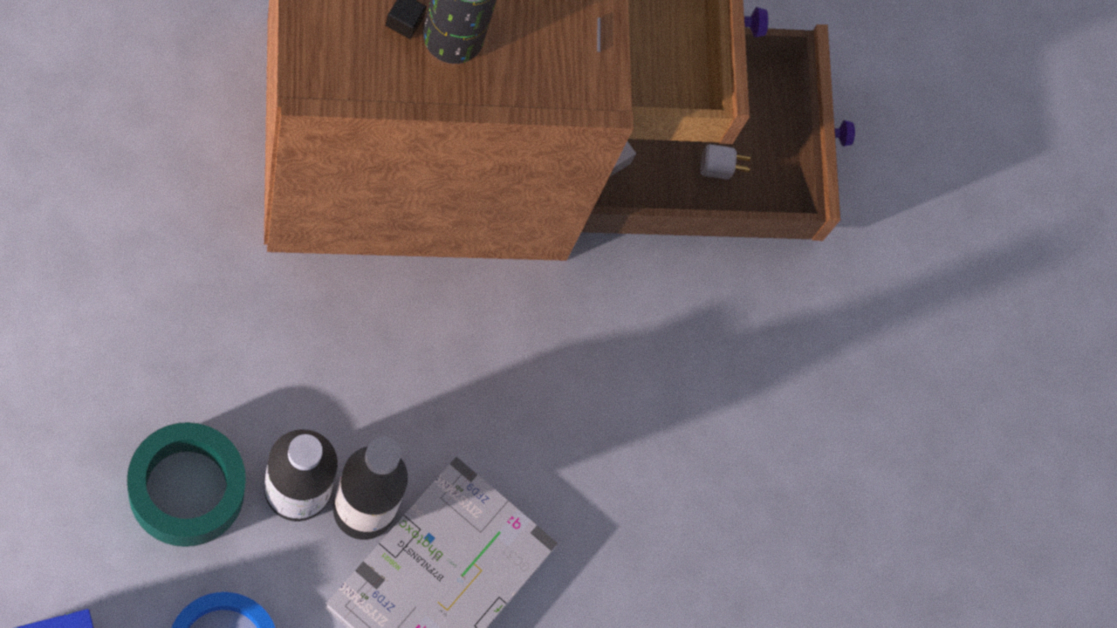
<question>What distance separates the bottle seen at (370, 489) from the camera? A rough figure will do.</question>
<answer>2.0 metres</answer>
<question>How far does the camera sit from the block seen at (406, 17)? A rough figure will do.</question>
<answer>1.9 metres</answer>
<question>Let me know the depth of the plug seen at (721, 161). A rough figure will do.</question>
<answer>2.2 metres</answer>
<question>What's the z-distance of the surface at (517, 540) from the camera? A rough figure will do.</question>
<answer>2.1 metres</answer>
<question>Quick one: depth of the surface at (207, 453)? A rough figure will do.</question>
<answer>2.1 metres</answer>
